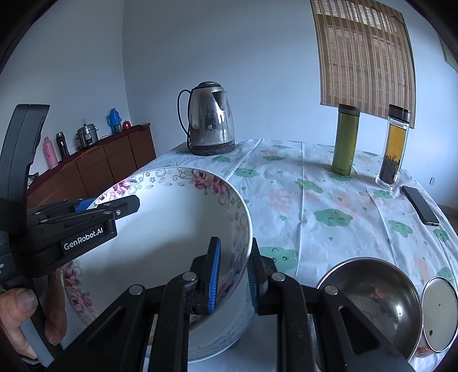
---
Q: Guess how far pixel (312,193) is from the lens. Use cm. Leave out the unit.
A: 33.2
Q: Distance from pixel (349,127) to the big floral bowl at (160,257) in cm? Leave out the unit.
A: 46.3
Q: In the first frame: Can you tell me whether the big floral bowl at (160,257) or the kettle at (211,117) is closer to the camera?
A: big floral bowl
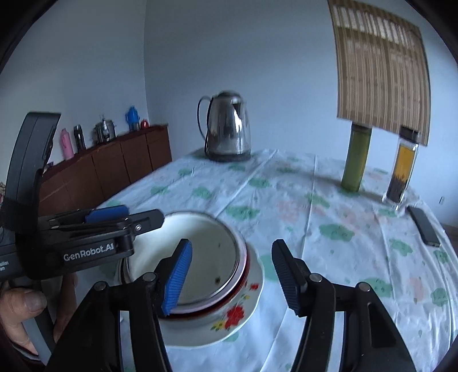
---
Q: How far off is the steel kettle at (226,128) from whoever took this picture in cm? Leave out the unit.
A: 56.5
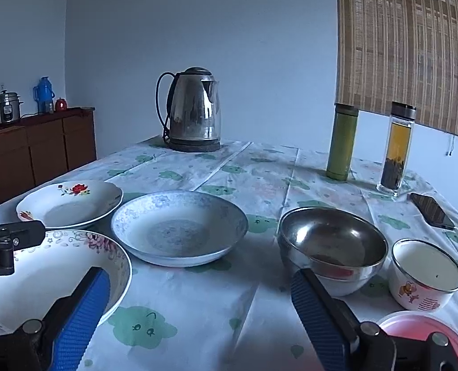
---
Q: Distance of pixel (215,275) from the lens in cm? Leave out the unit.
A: 29.3
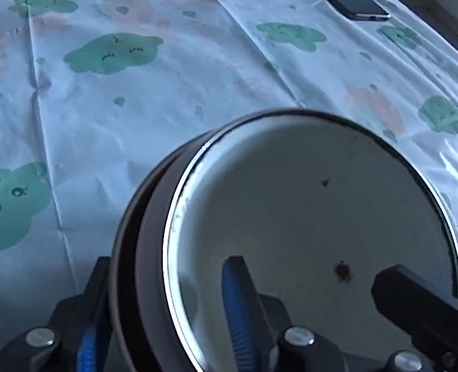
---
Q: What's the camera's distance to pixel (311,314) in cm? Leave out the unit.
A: 14.6
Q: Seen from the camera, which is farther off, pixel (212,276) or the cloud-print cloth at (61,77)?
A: cloud-print cloth at (61,77)
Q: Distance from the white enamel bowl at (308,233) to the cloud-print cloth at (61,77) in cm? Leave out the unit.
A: 18.7
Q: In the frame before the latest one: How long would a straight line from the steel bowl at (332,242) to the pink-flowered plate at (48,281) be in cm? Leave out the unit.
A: 33.1
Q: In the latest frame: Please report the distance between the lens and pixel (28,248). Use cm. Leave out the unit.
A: 15.0
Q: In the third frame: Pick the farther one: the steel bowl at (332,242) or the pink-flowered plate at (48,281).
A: steel bowl
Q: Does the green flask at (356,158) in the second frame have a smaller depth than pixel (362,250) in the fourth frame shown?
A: No
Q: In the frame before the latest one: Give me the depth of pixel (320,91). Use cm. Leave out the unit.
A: 179.8
